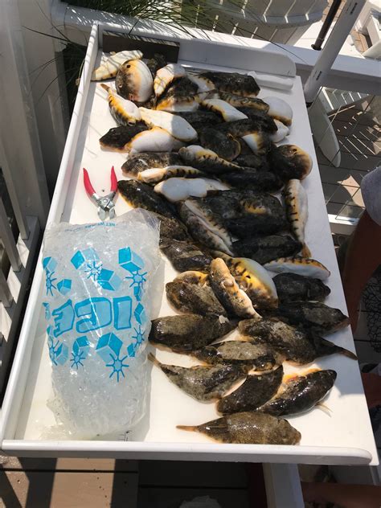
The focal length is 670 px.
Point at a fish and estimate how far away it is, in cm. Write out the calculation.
Position in the image: (247, 429)
Edges: (177, 426), (301, 434)
Apparent span = sqrt((301 - 177)**2 + (434 - 426)**2) = 124 px
Real span ~ 24.4 cm
Depth = focal length * real span / apparent span = 670 * 24.4 / 124 = 131.8 cm
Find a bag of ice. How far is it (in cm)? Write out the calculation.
Position in the image: (100, 321)
Edges: (92, 438), (107, 223)
Apparent span = sqrt((107 - 92)**2 + (438 - 223)**2) = 216 px
Real span ~ 42.4 cm
Depth = focal length * real span / apparent span = 670 * 42.4 / 216 = 131.5 cm
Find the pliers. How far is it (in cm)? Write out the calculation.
Position in the image: (102, 200)
Edges: (83, 167), (110, 218)
Apparent span = sqrt((110 - 83)**2 + (218 - 167)**2) = 58 px
Real span ~ 13.3 cm
Depth = focal length * real span / apparent span = 670 * 13.3 / 58 = 153.6 cm
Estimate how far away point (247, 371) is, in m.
1.394
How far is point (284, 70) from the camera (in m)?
2.038
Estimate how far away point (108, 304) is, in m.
1.319
